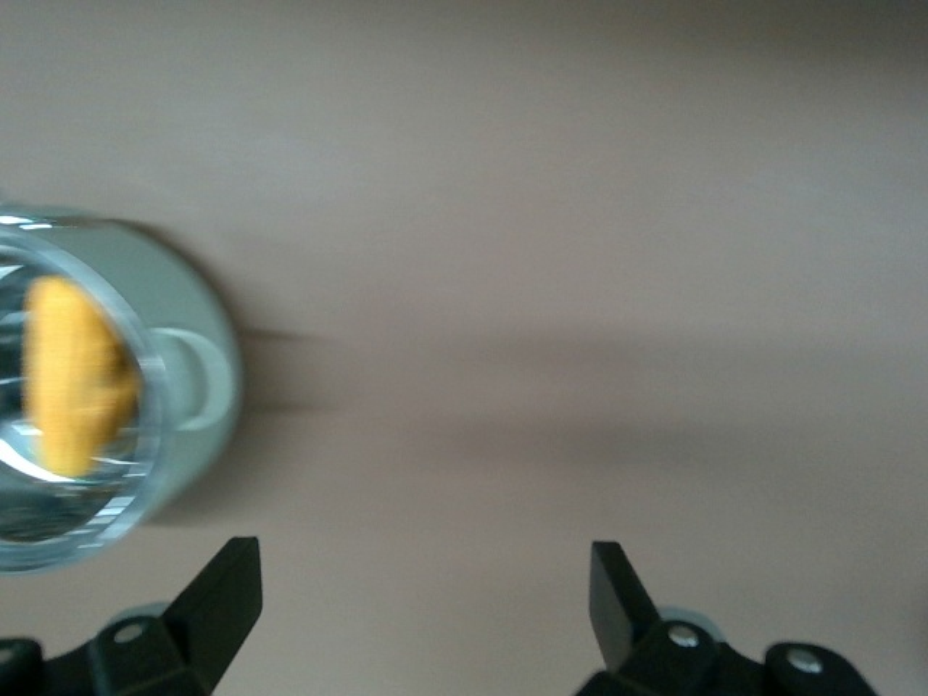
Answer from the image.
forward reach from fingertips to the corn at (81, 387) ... 264 mm.
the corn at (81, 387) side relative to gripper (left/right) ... Left.
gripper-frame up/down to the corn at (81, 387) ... 1 mm up.
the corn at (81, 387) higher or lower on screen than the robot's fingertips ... Higher.
